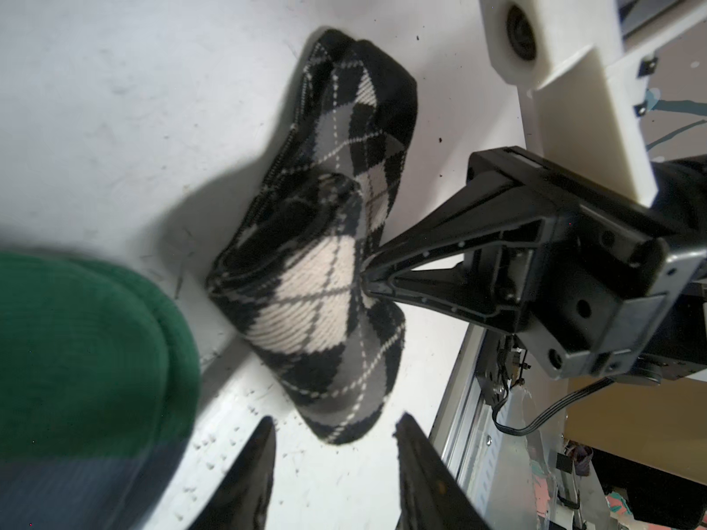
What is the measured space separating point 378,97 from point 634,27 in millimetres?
92

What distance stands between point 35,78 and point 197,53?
0.05 meters

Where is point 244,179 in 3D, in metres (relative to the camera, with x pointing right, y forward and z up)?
(-0.043, 0.113, 0.031)

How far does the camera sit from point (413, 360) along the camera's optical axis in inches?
8.64

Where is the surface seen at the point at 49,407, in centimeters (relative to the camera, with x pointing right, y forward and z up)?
(-7.1, 6.6, -3.1)

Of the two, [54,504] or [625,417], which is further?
[625,417]

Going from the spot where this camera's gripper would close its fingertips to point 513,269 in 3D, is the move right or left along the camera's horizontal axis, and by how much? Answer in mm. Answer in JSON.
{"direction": "right", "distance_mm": 78}

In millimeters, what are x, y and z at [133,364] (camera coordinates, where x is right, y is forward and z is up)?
(-59, 77, -25)

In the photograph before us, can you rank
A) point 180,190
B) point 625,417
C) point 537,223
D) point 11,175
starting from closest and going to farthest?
point 11,175
point 180,190
point 537,223
point 625,417

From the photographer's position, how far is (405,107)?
16.5cm

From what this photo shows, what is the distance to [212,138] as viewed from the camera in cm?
10.2

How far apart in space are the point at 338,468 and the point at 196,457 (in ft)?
0.26

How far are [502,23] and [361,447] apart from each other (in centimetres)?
19.5

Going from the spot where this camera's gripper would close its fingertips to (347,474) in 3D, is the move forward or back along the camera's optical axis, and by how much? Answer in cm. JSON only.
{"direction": "forward", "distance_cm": 6.8}

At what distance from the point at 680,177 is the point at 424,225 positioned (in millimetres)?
107

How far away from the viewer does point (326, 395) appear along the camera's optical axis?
0.333 ft

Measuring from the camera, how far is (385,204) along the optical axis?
0.17 metres

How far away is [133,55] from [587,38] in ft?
0.44

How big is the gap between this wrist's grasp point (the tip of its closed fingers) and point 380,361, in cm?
3.5

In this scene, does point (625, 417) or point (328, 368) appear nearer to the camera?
point (328, 368)

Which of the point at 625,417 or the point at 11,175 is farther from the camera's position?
the point at 625,417

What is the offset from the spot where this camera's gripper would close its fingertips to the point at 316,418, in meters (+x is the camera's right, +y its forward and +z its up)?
(-0.007, 0.012, -0.003)

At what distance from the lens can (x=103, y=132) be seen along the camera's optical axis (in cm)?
7.9

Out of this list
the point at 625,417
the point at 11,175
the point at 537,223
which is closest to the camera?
the point at 11,175

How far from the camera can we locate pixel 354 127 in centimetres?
14.6

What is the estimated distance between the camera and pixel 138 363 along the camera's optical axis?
0.08 meters

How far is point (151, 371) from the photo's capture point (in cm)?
8.1
